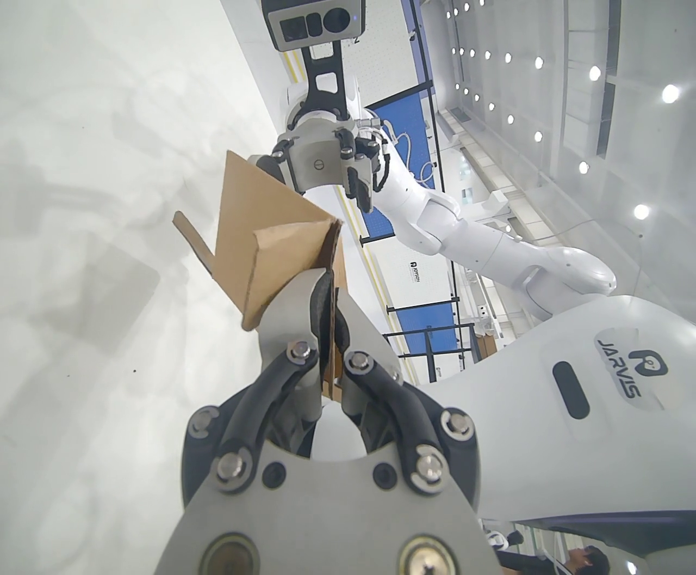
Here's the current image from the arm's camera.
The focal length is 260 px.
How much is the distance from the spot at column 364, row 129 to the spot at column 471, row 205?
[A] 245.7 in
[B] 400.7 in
A
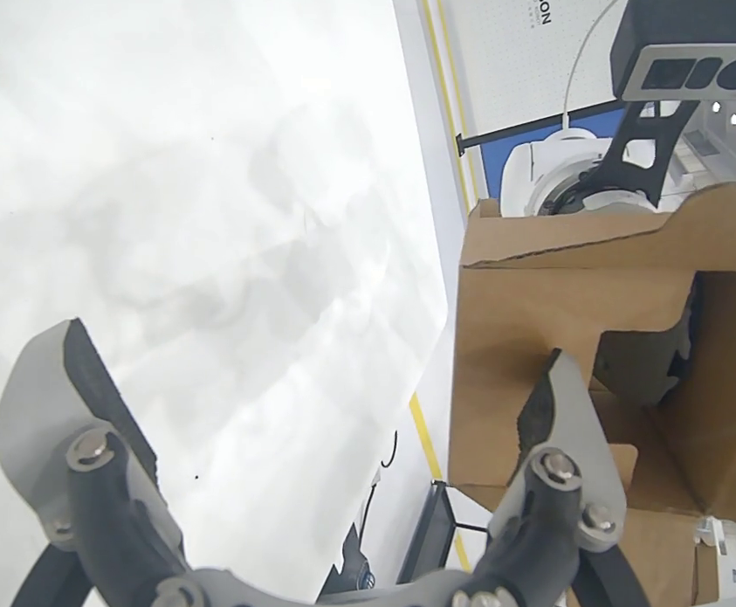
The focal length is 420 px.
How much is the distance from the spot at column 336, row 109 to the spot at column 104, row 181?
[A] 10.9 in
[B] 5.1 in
A
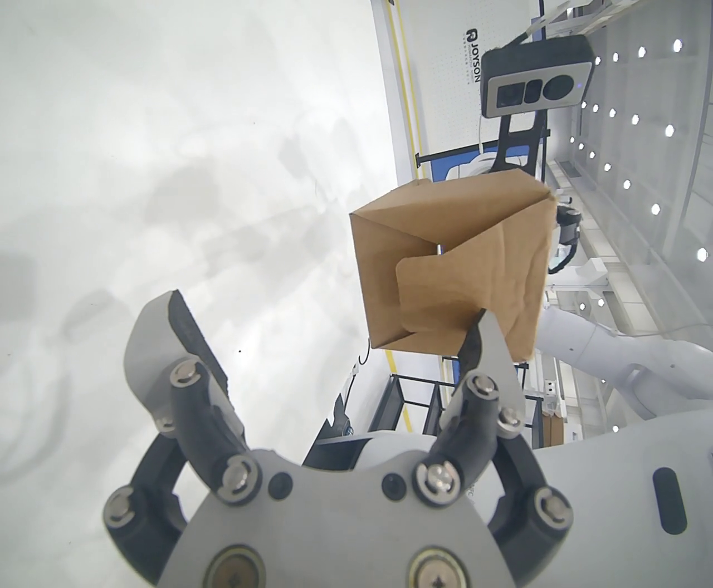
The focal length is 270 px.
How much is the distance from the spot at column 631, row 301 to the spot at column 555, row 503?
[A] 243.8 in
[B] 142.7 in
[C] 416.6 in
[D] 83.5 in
A
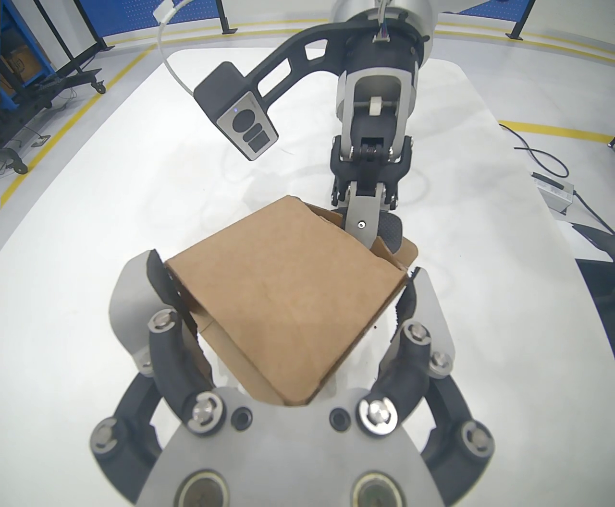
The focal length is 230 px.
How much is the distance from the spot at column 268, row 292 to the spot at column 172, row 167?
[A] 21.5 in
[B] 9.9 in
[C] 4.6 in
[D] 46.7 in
B
